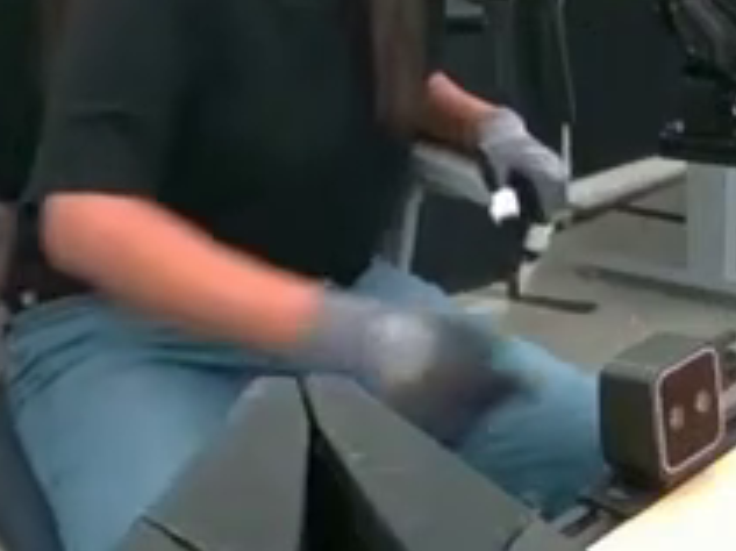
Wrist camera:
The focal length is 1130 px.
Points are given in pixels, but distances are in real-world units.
straight-line distance the point at (259, 458) to the point at (190, 489):
0.3 inches
larger camera distance the point at (734, 231) or the point at (629, 221):
the point at (629, 221)
camera depth of the point at (259, 458):
3.4 inches
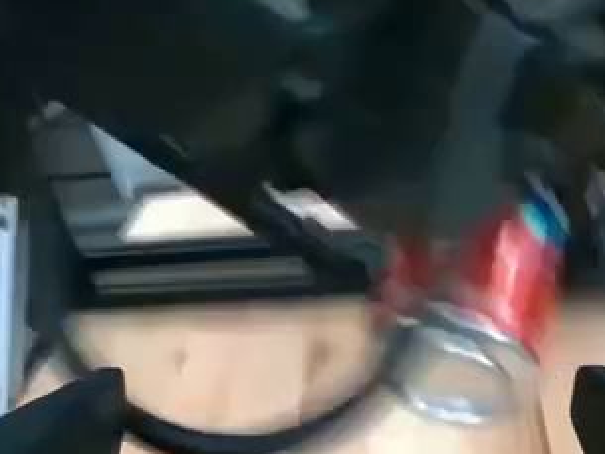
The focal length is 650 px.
straight-line distance the point at (42, 413) to the point at (104, 236):
19.5 inches
larger camera distance the point at (40, 409) or the point at (26, 217):
the point at (26, 217)
camera depth of the point at (159, 199):
25.0 inches
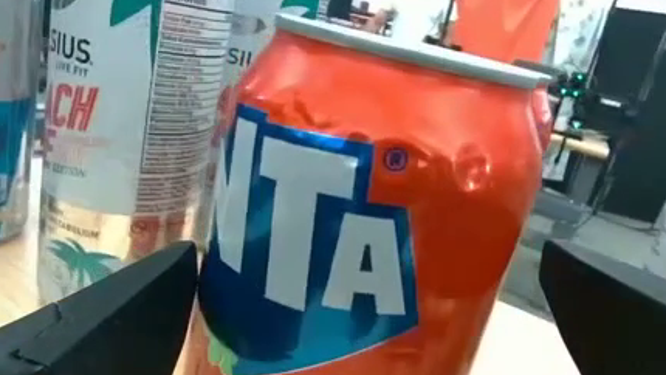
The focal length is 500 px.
straight-line distance the point at (203, 130) to the point at (618, 354):
5.4 inches
larger camera distance the point at (126, 183) or the point at (575, 106):
the point at (575, 106)
camera depth of the point at (618, 354):
3.3 inches
